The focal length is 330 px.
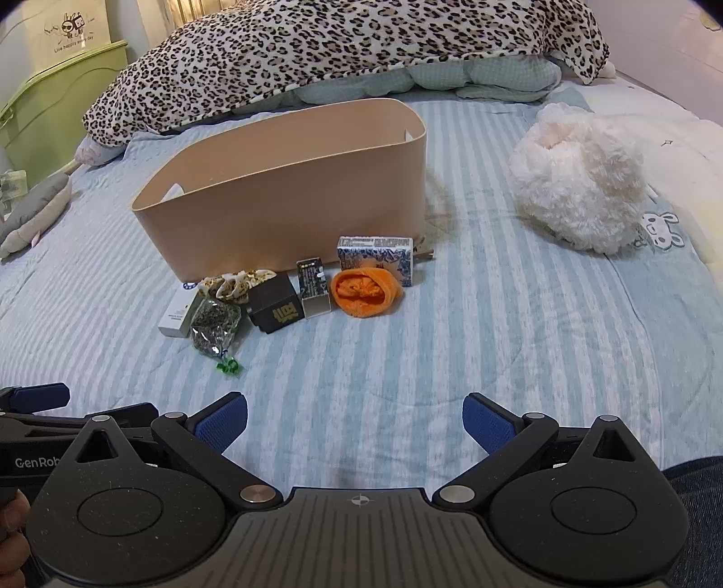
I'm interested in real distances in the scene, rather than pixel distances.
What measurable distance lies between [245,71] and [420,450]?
0.908 meters

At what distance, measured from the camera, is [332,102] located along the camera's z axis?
75.4 cm

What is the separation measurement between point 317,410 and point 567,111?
0.436m

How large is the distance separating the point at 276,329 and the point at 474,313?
17.3 centimetres

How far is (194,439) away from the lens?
7.5cm

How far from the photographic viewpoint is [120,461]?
57 millimetres

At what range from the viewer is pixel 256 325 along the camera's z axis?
0.302m

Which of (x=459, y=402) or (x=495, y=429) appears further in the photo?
(x=459, y=402)

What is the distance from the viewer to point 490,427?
10.9 cm

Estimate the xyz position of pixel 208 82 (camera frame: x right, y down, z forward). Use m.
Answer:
(-0.408, -0.636, 0.683)

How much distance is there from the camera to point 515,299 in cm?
27.9

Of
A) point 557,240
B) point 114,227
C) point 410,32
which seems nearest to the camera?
point 557,240

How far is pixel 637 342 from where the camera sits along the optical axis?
0.228 m

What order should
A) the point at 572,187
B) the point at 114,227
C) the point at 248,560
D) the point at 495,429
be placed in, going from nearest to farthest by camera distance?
the point at 248,560
the point at 495,429
the point at 572,187
the point at 114,227

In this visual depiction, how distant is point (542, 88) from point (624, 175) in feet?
2.054

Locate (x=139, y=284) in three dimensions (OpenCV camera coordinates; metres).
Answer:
(-0.282, -0.042, 0.367)

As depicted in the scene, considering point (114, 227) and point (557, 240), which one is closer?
point (557, 240)

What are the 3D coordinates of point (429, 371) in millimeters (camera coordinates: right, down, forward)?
(53, 41, 252)

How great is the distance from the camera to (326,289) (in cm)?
28.4

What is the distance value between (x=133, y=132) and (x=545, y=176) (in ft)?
3.661

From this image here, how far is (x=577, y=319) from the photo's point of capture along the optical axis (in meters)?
0.255

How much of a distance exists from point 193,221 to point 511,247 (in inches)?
12.23
